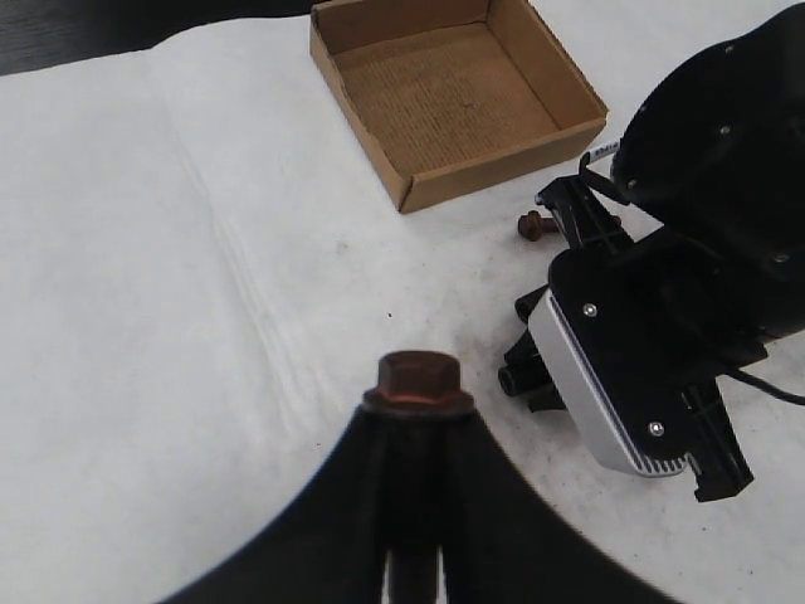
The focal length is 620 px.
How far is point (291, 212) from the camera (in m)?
0.389
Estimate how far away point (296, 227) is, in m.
0.385
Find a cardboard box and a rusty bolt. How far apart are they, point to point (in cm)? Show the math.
Cardboard box: pixel (453, 95), depth ≈ 46.0 cm
Rusty bolt: pixel (416, 380), depth ≈ 10.8 cm
Gap in the image plane ≈ 15.5 cm
Depth gap = 46.0 − 10.8 = 35.2 cm
Distance = √(gap in the image plane² + depth gap²) = √(15.5² + 35.2²) = 38.5 cm
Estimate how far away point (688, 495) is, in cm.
34.8
